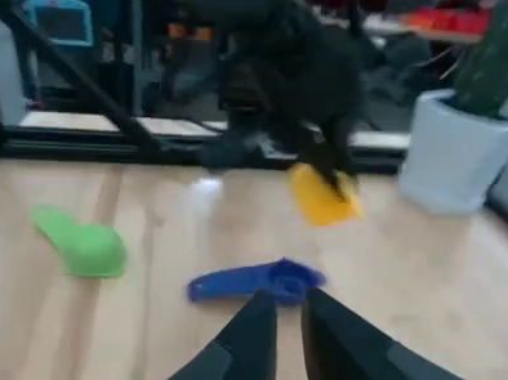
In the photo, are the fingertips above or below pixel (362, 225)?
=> In the photo, the fingertips are below pixel (362, 225).
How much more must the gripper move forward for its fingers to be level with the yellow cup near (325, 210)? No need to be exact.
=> Close to 10 inches.
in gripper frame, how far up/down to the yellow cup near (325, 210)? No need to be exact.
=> The gripper should go 2 inches down.
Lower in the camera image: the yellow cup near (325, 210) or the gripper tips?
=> The gripper tips are lower in the camera image.
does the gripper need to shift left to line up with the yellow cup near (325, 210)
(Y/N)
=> N
